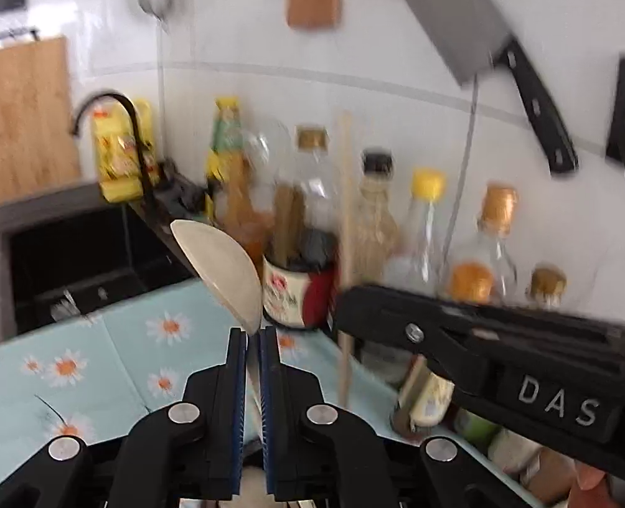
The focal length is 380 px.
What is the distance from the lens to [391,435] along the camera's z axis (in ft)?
1.225

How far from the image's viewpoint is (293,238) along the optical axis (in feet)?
1.475

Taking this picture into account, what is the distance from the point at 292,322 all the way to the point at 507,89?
37.1 centimetres

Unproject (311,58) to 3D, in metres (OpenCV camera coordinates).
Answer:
(0.005, -0.258, 0.465)

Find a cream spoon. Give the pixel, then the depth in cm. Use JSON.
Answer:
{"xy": [219, 272], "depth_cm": 12.4}

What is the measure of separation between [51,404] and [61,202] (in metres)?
0.602

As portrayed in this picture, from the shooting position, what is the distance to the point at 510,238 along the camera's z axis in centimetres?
34.3

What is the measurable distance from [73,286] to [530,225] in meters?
0.926

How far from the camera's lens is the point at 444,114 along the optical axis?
0.358 meters

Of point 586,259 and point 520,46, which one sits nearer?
point 520,46

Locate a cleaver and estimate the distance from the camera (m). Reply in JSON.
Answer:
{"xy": [471, 14], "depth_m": 0.282}

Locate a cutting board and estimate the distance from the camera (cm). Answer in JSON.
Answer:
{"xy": [23, 120], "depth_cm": 63.4}

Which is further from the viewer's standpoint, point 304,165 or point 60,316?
point 60,316

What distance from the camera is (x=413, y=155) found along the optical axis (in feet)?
1.326

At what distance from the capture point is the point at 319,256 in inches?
18.03

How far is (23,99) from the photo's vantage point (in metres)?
0.615

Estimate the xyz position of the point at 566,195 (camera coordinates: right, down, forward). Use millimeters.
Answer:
(230, -49, 287)

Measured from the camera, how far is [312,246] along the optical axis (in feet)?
1.499

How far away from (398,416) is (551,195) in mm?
260

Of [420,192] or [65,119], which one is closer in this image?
[420,192]
